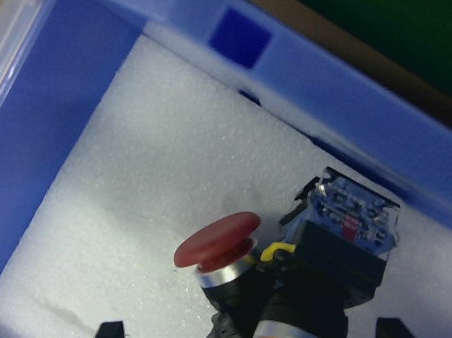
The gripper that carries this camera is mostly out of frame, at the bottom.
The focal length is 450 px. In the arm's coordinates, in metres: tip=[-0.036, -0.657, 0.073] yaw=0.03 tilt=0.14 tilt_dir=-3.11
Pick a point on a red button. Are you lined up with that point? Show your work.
Red button: pixel (221, 243)
Going straight down, the gripper lands at: (247, 334)
Error right in the image ≈ -0.010 m
Error up in the image ≈ 0.029 m
Image right, in the arm's axes = (cos(yaw), sin(yaw)) = (cos(0.03), sin(0.03)) = (1.000, 0.030)
Image up, in the arm's axes = (-sin(yaw), cos(yaw)) = (-0.030, 1.000)
Move = error right * image right + error up * image up = -0.010 * (1.000, 0.030) + 0.029 * (-0.030, 1.000) = (-0.011, 0.029) m
Goal = tip + move = (-0.036, -0.657) + (-0.011, 0.029) = (-0.047, -0.628) m
Distance to move = sqrt((-0.011)^2 + 0.029^2) = 0.031 m
Lined up (within 0.02 m)? 0.031 >= 0.02, so no
